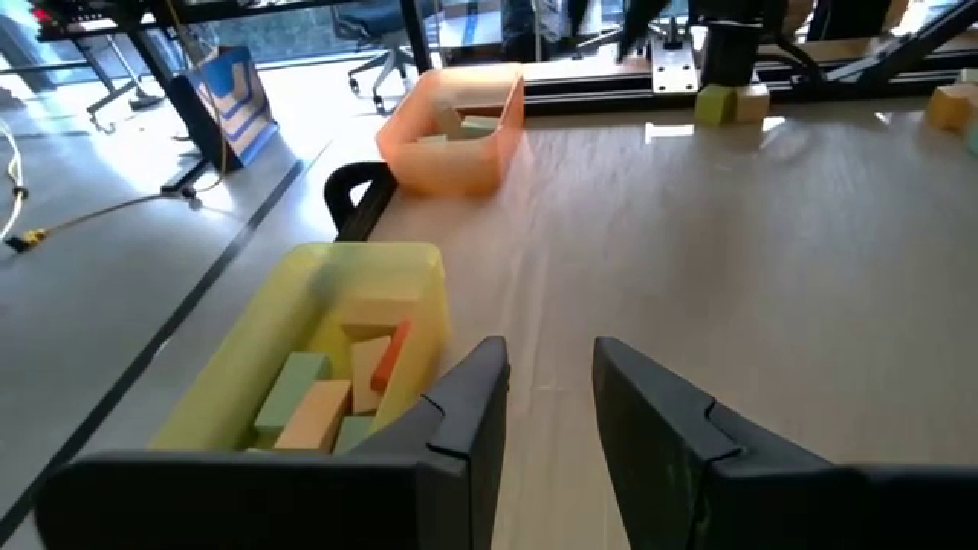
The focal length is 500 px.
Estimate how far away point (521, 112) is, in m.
0.584
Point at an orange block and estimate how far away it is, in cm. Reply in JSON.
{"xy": [310, 430], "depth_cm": 30.5}
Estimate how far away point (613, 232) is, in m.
0.436
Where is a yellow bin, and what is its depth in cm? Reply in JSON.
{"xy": [327, 275], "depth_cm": 39.4}
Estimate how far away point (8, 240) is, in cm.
230.4
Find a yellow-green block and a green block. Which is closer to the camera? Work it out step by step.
Yellow-green block: pixel (307, 365), depth ≈ 35.7 cm
Green block: pixel (718, 97), depth ≈ 52.2 cm
Compare the depths: 35.7 < 52.2
Closer to the camera: yellow-green block
